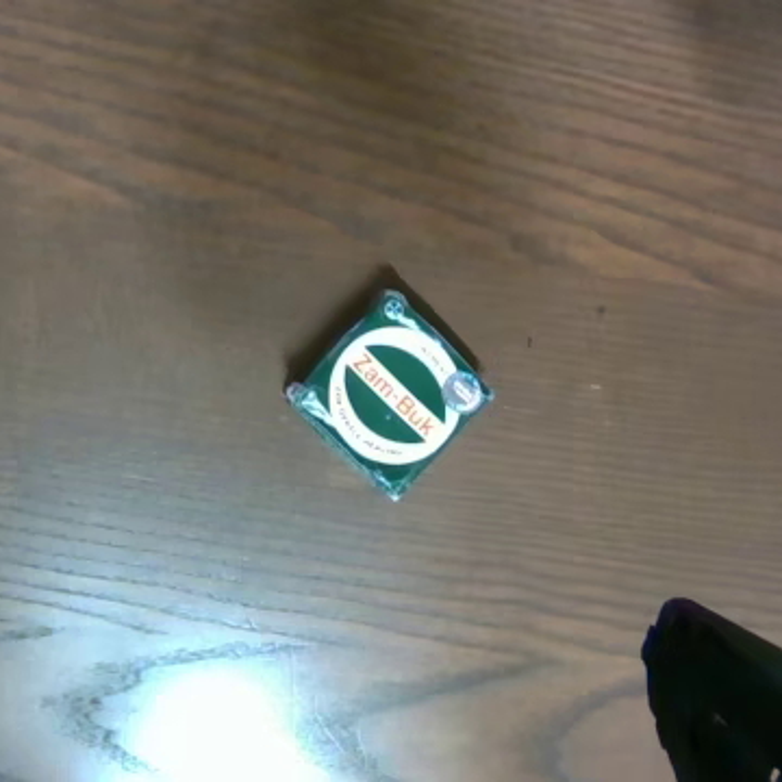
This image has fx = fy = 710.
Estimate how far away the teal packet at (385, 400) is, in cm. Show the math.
True size ≈ 6.2 cm
Edge pixels: (338, 448), (444, 342)
Size in the image = √((444 - 338)² + (448 - 342)²) = 150 px
Distance from the camera = focal length · true size / size in the image = 710 · 6.2 / 150 = 29.3 cm
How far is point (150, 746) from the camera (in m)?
0.303
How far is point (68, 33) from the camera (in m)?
0.297
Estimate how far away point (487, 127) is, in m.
0.319
